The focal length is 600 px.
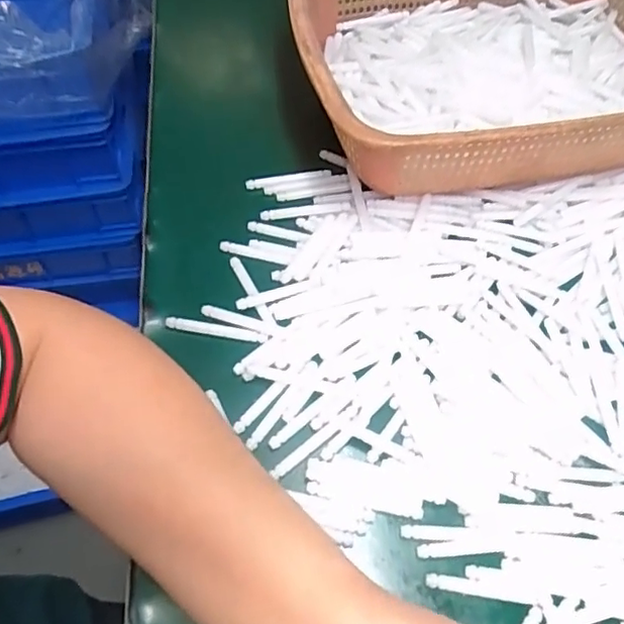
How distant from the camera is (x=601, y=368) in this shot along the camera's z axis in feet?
1.114

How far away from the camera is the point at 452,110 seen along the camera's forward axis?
15.00 inches

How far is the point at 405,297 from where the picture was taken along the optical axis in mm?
355

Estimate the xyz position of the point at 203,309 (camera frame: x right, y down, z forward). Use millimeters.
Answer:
(-63, -2, 355)

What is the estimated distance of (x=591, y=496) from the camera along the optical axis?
30.4 cm

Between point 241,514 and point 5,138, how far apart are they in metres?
0.650

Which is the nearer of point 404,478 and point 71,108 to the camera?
point 404,478

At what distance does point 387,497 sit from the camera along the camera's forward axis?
0.305m

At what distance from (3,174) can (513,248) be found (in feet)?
2.192

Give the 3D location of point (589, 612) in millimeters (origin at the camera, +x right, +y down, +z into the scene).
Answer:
(129, 139, 278)

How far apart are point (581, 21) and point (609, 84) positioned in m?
0.068

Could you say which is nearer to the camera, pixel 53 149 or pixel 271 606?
pixel 271 606

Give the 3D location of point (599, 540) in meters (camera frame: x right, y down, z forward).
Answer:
(0.142, 0.112, 0.293)

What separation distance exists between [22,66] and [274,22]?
1.205 feet

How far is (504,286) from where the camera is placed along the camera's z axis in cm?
36.5

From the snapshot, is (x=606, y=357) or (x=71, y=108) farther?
(x=71, y=108)

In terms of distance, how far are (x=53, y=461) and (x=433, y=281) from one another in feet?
0.741

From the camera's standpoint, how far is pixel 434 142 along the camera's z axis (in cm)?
32.7

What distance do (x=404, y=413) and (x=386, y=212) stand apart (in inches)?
5.33

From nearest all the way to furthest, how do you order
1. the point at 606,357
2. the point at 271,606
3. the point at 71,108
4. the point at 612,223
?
1. the point at 271,606
2. the point at 606,357
3. the point at 612,223
4. the point at 71,108

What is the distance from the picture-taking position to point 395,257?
0.370 metres

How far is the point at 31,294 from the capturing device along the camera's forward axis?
0.306 metres

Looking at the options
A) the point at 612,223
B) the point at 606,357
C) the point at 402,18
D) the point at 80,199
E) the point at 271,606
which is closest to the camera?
the point at 271,606
